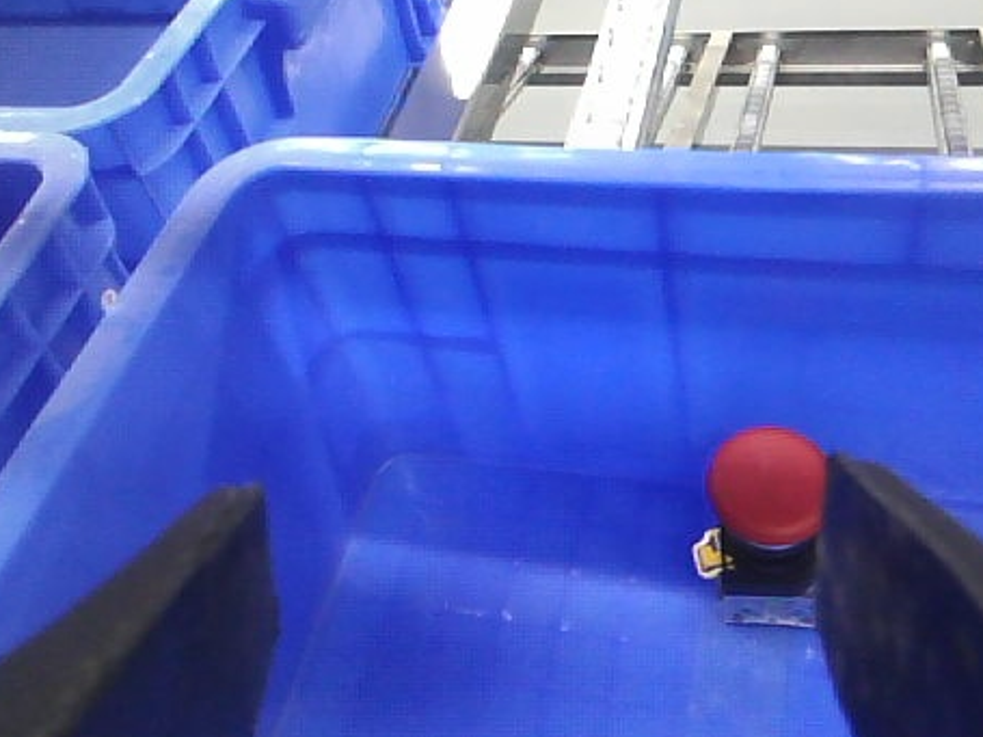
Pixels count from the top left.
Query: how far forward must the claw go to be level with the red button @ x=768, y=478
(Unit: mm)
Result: roughly 170mm
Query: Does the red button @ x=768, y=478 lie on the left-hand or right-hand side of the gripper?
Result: right
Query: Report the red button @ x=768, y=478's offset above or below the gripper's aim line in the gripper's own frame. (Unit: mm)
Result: down by 98mm
